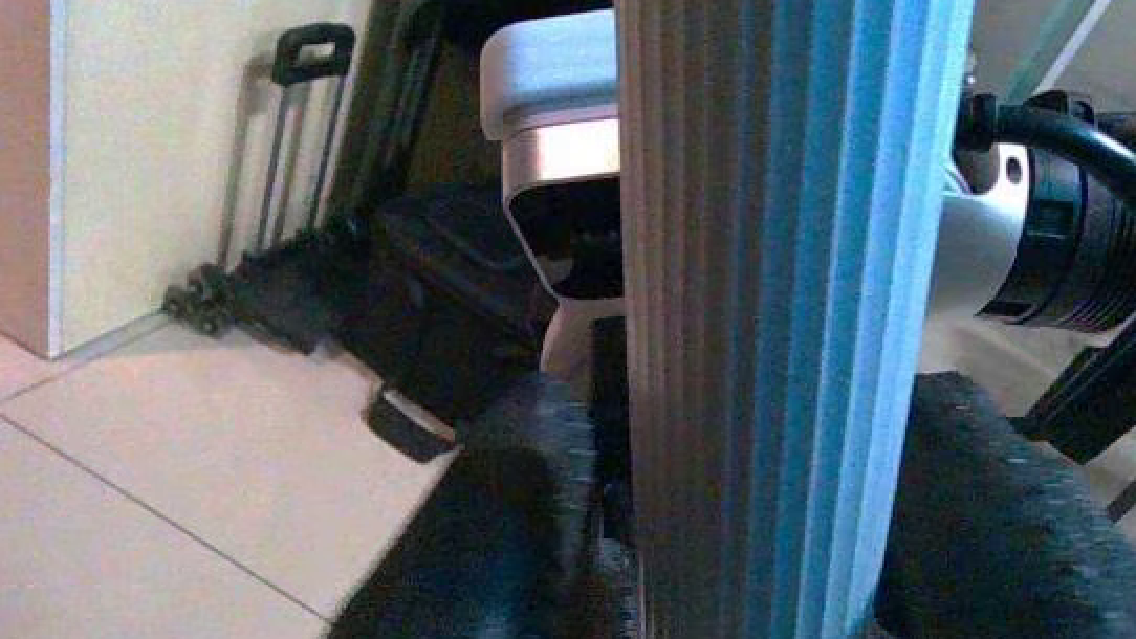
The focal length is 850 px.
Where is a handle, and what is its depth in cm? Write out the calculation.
Location: (328, 34)
Endpoints: (307, 26), (317, 78)
Size in the image = √((317 − 307)² + (78 − 26)²) = 53 px
Actual size ≈ 6.4 cm
Distance from the camera = focal length × actual size / size in the image = 850 × 6.4 / 53 = 102.6 cm
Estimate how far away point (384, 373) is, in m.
1.157
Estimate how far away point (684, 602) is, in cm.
7.4
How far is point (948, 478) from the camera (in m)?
0.075
